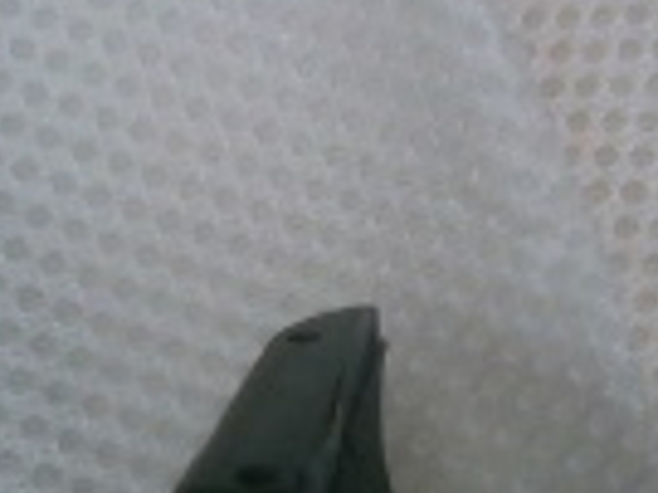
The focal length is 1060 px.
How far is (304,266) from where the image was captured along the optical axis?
0.417ft

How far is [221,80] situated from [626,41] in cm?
5.1

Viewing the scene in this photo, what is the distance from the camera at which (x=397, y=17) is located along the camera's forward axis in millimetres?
135

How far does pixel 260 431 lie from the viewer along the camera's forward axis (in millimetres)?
80

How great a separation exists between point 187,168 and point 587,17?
53 mm

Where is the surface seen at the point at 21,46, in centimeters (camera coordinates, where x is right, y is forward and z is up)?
(-3.7, 14.0, 2.4)

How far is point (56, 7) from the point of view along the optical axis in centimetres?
14.1

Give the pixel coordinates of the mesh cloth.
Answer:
(75, 100)

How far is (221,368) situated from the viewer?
0.11 metres

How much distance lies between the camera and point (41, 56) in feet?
0.46

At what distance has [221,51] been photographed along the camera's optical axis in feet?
0.45

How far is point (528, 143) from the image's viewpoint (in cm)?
12.9

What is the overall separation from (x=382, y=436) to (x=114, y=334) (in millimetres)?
30

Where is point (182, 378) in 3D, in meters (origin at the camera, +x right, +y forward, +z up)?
(-0.014, 0.112, -0.014)

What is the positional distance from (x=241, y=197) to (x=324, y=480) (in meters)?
0.06
